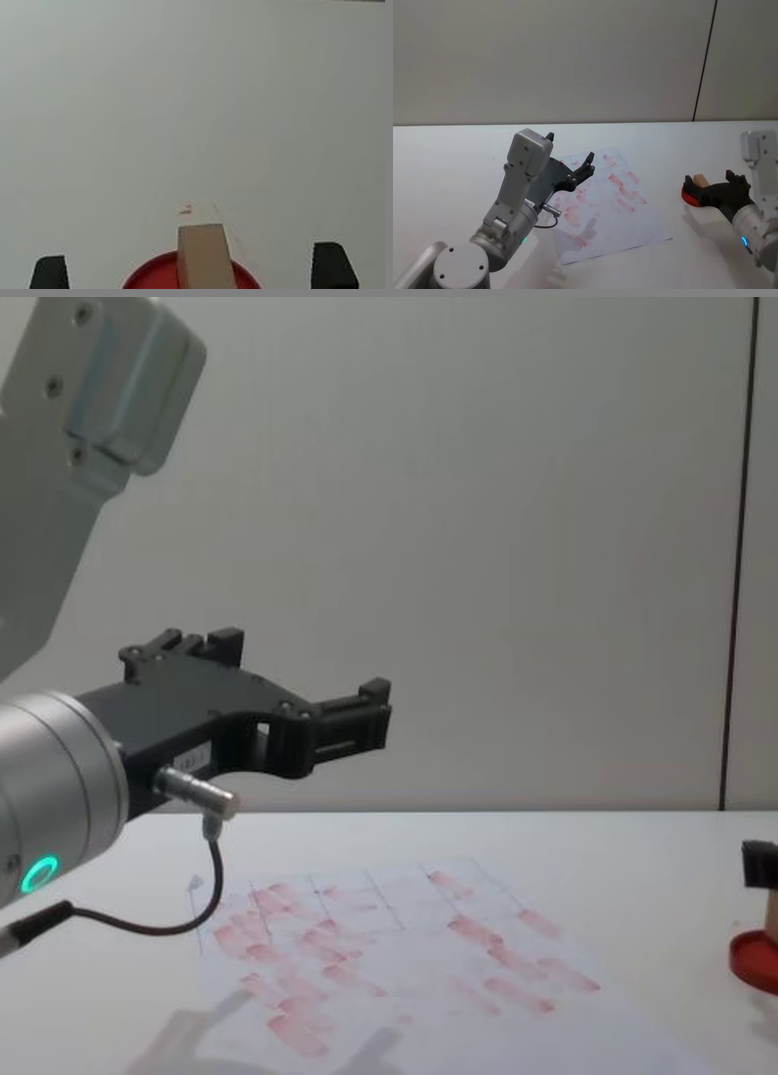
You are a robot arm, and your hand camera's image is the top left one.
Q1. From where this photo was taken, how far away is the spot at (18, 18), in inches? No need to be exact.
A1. About 16 in

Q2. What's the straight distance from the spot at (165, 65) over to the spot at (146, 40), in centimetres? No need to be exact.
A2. About 3 cm

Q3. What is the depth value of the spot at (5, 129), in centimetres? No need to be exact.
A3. About 33 cm

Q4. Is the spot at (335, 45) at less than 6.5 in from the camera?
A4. No

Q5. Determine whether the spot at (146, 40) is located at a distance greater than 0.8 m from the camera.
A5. No

